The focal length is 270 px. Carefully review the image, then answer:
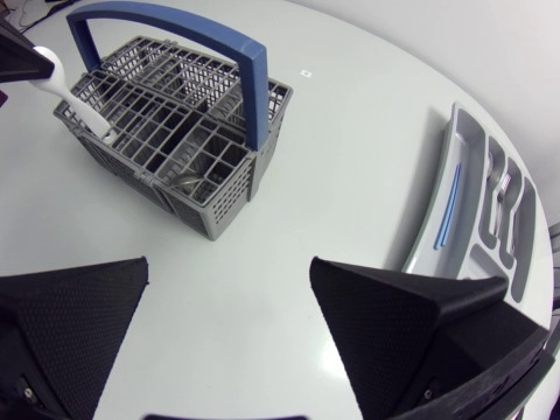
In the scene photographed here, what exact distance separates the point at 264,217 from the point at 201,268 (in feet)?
0.311

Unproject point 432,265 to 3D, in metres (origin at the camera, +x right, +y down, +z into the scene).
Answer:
(0.219, 0.079, 0.328)

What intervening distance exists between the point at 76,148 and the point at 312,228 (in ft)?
1.176

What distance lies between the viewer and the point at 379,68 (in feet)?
1.497

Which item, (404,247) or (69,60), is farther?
(69,60)

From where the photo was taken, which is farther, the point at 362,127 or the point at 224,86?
the point at 362,127

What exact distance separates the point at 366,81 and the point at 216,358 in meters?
0.493

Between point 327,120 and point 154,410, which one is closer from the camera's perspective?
point 154,410

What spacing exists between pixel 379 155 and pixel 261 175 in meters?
0.190

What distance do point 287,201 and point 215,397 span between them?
0.249 metres

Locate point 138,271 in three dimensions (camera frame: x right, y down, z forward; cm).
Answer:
(-4.9, 2.3, 8.3)

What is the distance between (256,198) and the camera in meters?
0.321

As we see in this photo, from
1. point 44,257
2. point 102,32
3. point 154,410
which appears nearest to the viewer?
point 154,410

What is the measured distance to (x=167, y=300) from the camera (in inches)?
10.39

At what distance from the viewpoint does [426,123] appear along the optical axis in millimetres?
423

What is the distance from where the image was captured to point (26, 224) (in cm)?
25.2

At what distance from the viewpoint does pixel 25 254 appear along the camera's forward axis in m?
0.238

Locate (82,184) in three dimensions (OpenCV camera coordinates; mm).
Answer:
(-267, -32, 288)

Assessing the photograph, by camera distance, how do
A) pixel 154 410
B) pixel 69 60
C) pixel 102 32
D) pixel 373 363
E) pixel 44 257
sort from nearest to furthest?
pixel 373 363 → pixel 154 410 → pixel 44 257 → pixel 69 60 → pixel 102 32

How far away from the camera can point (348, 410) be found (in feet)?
0.820

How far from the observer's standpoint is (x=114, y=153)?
186 mm

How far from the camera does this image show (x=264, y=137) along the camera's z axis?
7.97 inches

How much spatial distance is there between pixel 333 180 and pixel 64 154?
1.305ft
